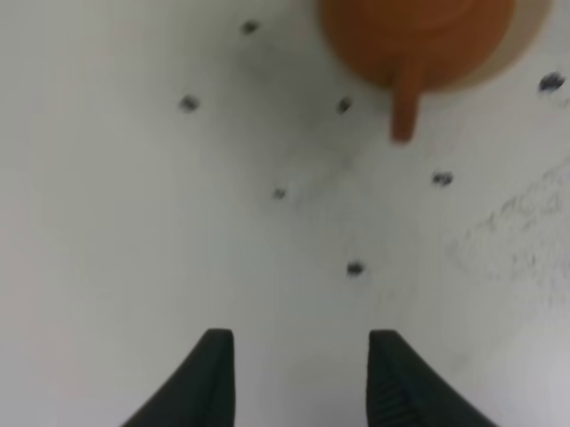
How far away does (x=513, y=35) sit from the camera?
27.4 cm

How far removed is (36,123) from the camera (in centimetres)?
36.2

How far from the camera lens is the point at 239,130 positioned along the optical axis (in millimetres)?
324

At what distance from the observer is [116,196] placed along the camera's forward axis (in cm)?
35.2

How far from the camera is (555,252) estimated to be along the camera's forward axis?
282 mm

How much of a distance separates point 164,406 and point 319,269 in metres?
0.234

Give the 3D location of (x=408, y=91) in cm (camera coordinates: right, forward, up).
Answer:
(6.2, 28.1, 6.6)

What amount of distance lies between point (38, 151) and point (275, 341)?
20.2 cm

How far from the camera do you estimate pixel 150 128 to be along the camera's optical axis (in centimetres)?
34.0

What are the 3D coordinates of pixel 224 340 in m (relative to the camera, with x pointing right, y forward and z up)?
(-0.013, 0.111, -0.025)

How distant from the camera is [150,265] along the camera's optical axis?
34.9 centimetres

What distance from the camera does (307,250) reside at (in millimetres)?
320

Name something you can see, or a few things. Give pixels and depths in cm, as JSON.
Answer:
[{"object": "teapot", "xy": [419, 30], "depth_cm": 27.3}]

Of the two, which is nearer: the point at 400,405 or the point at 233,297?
the point at 400,405

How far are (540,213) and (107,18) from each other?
27.8 centimetres

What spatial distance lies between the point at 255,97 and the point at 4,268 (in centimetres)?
21.6

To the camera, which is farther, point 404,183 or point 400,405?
point 404,183

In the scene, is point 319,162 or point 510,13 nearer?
point 510,13
